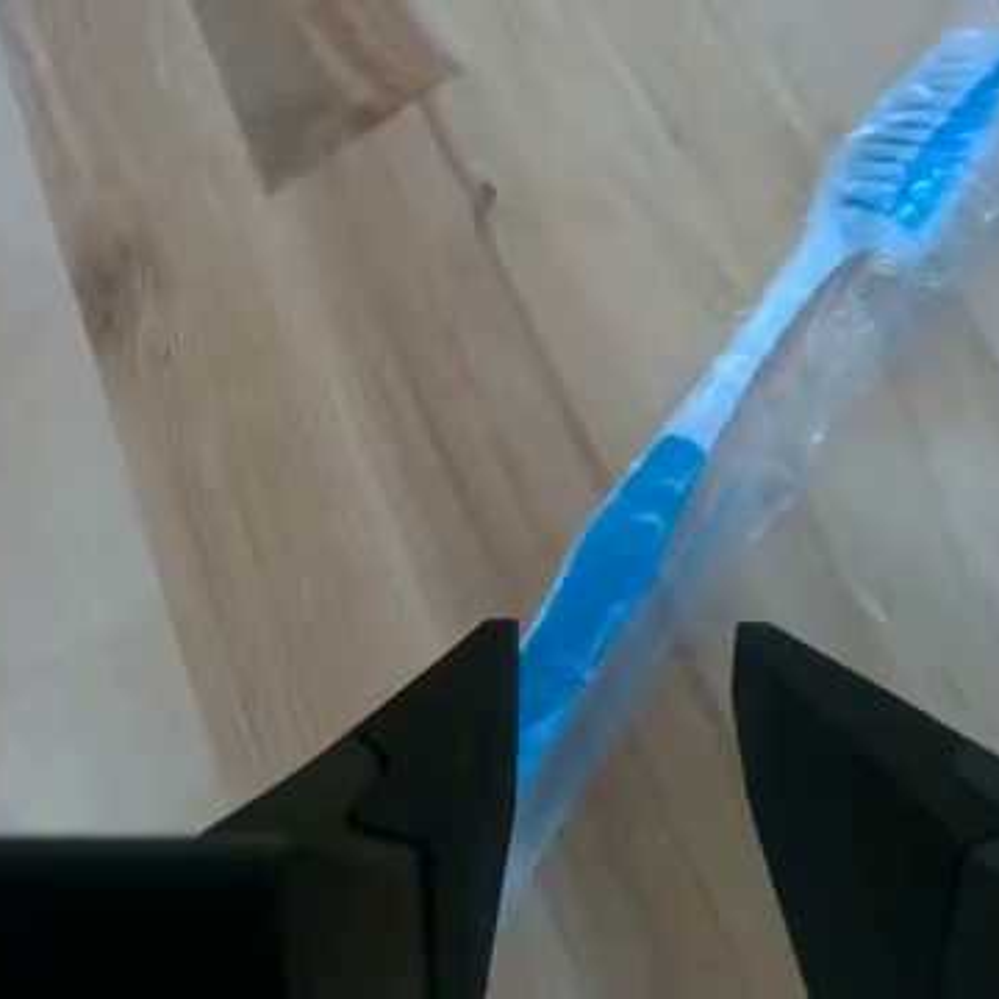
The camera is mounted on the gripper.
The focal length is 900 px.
The left/right gap between the gripper fingers and the wrapped blue brush at column 767, row 442 measures 0.021 m right.
To line the gripper up with the wrapped blue brush at column 767, row 442 in its own frame, it must move 0.019 m up.
Moving straight along its axis, the tool tip reaches the level of the wrapped blue brush at column 767, row 442 after 0.025 m.
